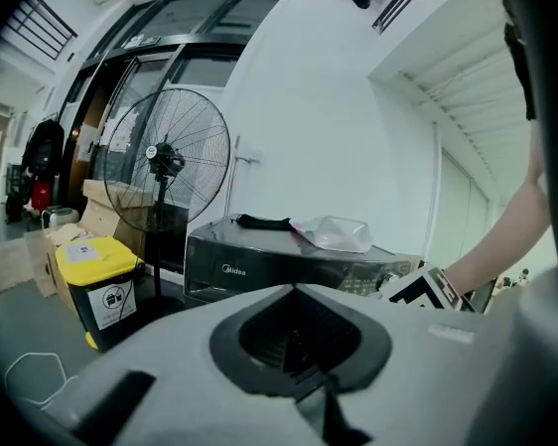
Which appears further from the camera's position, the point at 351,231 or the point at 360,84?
the point at 360,84

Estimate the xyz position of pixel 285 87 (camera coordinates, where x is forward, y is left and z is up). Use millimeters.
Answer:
(890, -36, 1028)

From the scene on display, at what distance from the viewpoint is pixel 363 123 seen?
98.8 centimetres

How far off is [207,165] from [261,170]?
14.73 inches

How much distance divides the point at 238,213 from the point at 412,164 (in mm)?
1662

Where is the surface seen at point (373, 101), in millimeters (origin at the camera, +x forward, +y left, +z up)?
(965, -855, 1101)

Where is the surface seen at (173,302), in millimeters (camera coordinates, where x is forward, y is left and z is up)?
(977, 825, -626)

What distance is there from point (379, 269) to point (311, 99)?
122.4 centimetres

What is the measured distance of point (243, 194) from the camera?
98.0 cm

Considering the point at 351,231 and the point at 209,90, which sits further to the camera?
the point at 209,90

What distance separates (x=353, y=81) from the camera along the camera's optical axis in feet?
3.018

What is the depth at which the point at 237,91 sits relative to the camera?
0.863 m

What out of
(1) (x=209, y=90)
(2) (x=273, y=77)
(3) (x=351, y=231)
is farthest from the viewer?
(1) (x=209, y=90)

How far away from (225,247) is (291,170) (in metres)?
0.846

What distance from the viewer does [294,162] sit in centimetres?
98.5

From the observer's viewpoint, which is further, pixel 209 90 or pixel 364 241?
pixel 209 90

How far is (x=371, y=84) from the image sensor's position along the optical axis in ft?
3.070

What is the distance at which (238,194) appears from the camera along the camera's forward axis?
97.6 cm

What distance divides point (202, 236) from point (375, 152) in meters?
1.370

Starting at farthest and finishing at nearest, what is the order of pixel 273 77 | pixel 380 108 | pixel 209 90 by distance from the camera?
pixel 209 90
pixel 380 108
pixel 273 77

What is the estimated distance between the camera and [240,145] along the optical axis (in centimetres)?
93.0

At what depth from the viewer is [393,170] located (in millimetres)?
1075

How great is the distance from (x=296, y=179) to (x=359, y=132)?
68.7 cm
